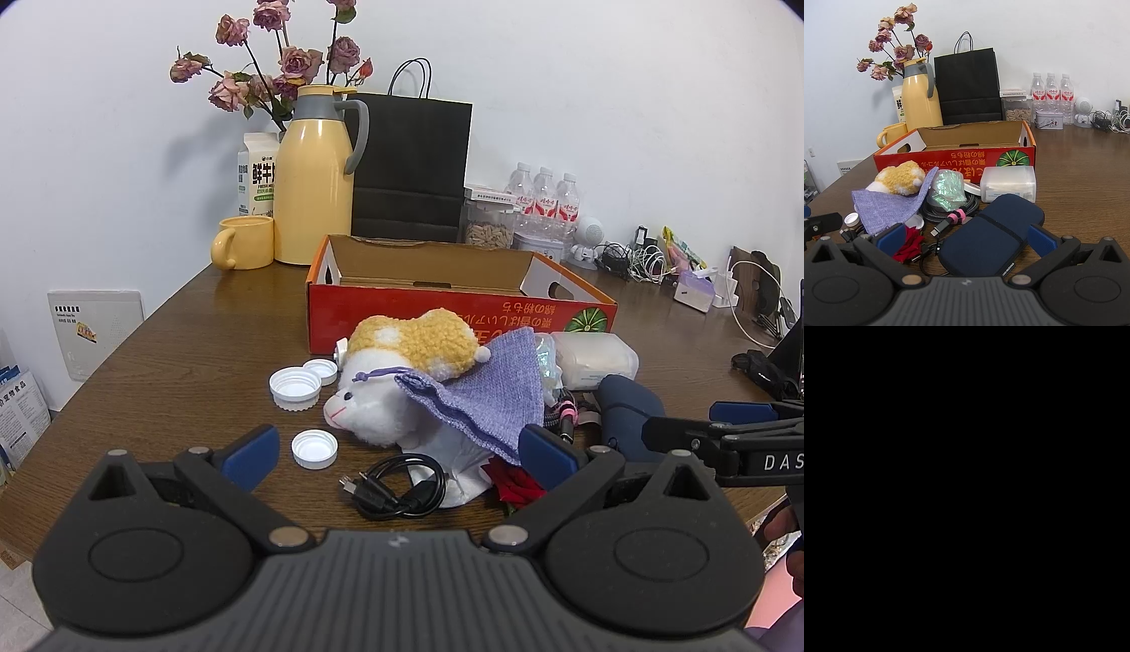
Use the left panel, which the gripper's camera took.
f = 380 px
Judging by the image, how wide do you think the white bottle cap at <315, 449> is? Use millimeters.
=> about 31 mm
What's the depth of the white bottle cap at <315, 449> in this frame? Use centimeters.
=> about 23.2 cm
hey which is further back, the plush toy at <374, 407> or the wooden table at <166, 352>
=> the wooden table
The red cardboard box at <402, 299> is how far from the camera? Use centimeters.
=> about 33.0 cm
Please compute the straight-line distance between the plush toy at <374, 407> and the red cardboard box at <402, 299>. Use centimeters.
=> about 12.9 cm
